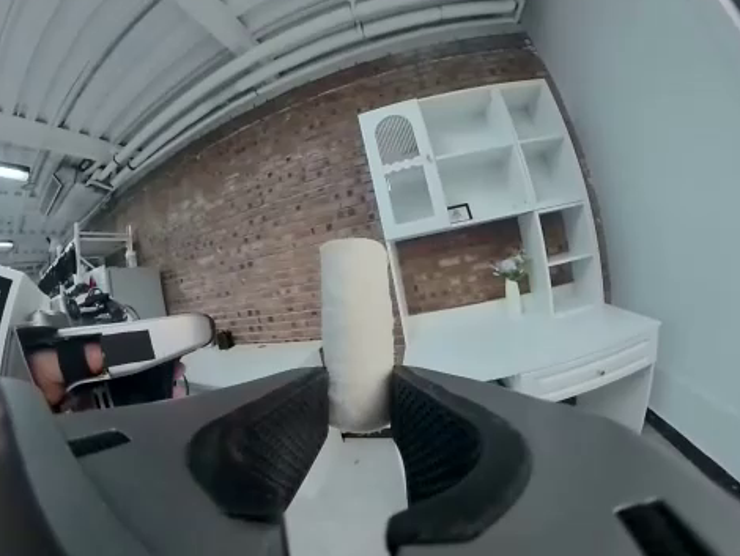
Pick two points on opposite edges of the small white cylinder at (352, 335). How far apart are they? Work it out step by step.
True size ≈ 3.3 cm
Opposite edges: (321, 336), (392, 334)
Apparent size = √((392 - 321)² + (336 - 334)²) = 71 px
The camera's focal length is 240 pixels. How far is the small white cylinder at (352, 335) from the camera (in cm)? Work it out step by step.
Depth = focal length × true size / apparent size = 240 × 3.3 / 71 = 11.2 cm
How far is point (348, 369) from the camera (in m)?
0.100
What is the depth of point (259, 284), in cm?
158.6
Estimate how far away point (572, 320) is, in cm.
80.6
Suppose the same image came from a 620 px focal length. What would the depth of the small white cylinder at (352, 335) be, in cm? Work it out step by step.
Depth = focal length × true size / apparent size = 620 × 3.3 / 71 = 28.8 cm
